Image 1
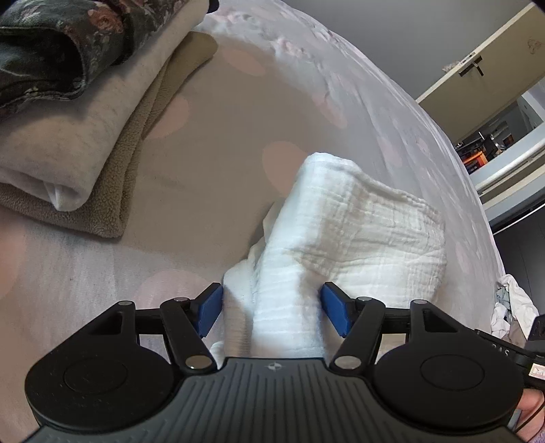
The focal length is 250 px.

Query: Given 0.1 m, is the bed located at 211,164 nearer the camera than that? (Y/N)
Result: N
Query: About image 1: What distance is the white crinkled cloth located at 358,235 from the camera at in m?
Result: 0.158 m
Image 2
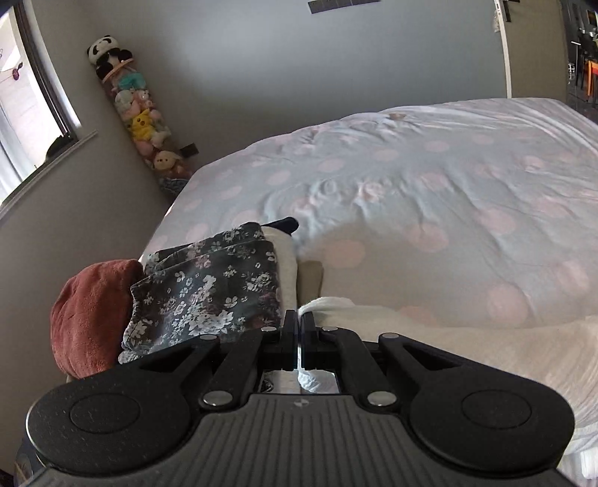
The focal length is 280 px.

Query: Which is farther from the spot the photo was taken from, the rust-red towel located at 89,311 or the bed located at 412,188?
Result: The bed
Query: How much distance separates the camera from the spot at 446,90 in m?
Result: 1.423 m
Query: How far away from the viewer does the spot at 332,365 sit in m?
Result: 0.098 m
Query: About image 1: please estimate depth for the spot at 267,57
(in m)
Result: 0.343 m
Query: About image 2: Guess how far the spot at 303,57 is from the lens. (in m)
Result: 1.441 m
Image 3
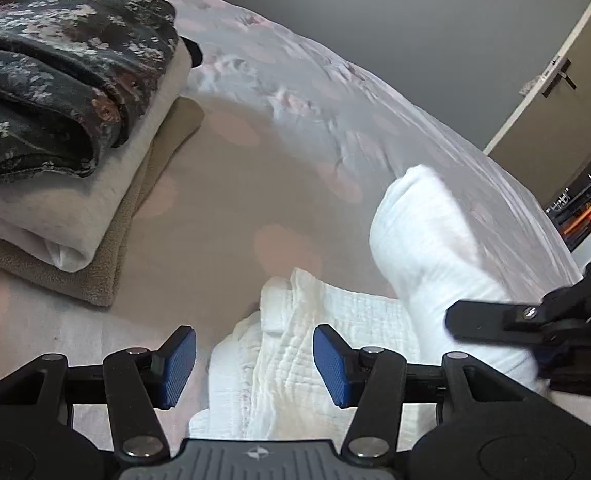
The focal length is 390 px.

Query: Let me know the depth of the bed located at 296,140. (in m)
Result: 0.523 m
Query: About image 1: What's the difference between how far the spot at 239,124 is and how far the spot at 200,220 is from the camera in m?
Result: 0.061 m
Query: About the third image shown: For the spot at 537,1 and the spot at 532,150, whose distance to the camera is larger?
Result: The spot at 532,150
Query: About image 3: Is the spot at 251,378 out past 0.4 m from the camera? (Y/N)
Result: N
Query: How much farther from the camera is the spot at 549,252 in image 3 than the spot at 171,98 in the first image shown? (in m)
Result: 0.683 m
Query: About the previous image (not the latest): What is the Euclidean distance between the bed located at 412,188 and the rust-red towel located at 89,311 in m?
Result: 0.673 m
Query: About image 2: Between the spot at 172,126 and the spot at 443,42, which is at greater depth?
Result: The spot at 172,126
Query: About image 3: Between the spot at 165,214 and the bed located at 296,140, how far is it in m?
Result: 0.263 m
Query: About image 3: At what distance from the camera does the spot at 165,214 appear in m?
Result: 0.316 m
